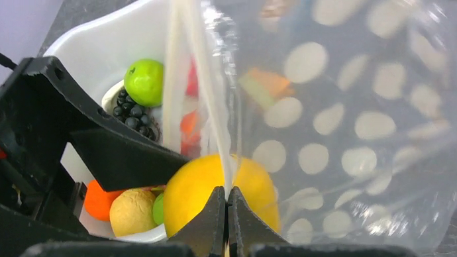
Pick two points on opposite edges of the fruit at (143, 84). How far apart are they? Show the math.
Real size ≈ 7.3 cm
Edges: (143, 59), (143, 105)
Apparent size = 105 − 59 = 46 px
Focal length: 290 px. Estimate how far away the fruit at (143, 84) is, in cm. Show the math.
Distance = focal length × real size / apparent size = 290 × 7.3 / 46 = 46.0 cm
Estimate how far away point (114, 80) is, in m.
0.523
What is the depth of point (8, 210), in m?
0.107
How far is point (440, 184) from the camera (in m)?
0.305
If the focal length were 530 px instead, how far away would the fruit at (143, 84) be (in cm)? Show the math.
Distance = focal length × real size / apparent size = 530 × 7.3 / 46 = 84.1 cm
